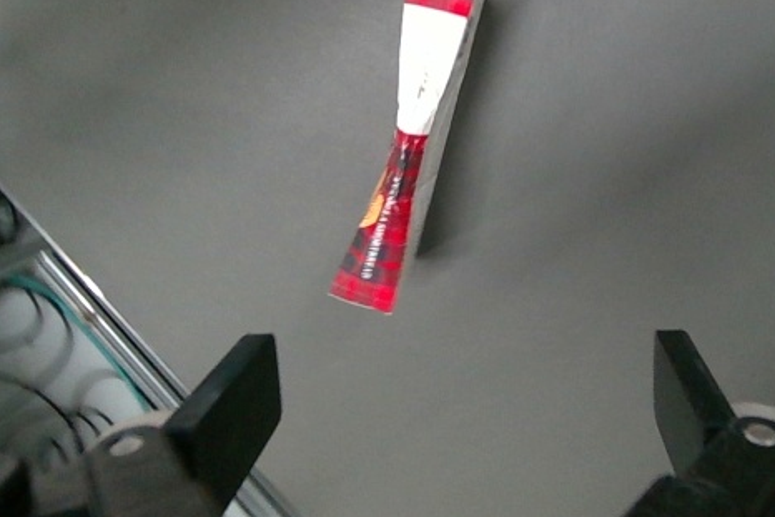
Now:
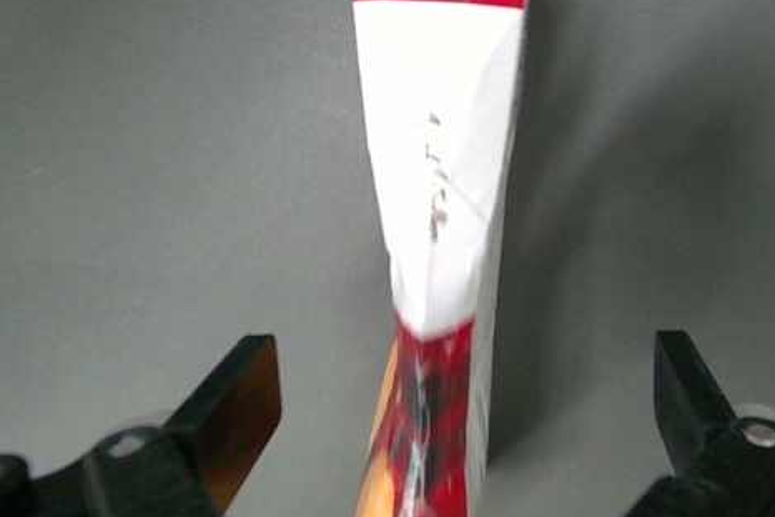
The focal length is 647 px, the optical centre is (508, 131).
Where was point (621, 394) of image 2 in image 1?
[496, 227]
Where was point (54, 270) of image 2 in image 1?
[205, 108]
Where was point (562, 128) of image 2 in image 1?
[489, 80]
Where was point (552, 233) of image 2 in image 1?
[475, 134]
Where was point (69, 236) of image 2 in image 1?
[218, 91]
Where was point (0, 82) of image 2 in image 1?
[200, 2]
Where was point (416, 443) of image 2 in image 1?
[395, 183]
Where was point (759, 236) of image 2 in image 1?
[579, 154]
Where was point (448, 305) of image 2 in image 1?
[418, 128]
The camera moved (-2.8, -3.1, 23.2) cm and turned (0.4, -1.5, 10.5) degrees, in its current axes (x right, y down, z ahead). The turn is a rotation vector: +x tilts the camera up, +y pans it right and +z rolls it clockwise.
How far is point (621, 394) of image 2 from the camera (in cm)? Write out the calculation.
In image 1: (496, 227)
Lens distortion: small
Without the rotation = (496, 227) rotated by (-0.4, 1.5, -10.5) degrees = (531, 231)
Shift in y = 231 - 394 = -163 px
Pixels from centre = 231 - 131 = 100 px
Depth = (focal length × move down - pixels from centre × move ahead) / shift = (647 × (-3.1) - 100 × 23.2) / (-163) = (-2005.7 - 2320) / (-163) = -4325.7 / (-163) = 26.5 cm
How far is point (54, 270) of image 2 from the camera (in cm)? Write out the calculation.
In image 1: (205, 108)
Lens distortion: small
Without the rotation = (205, 108) rotated by (-0.4, 1.5, -10.5) degrees = (227, 166)
Shift in x = 227 - 54 = 173 px
Pixels from centre = 227 - 508 = -281 px
Depth = (focal length × move right - pixels from centre × move ahead) / shift = (647 × (-2.8) - (-281) × 23.2) / 173 = (-1811.6 - (-6519.2)) / 173 = 4707.6 / 173 = 27.2 cm
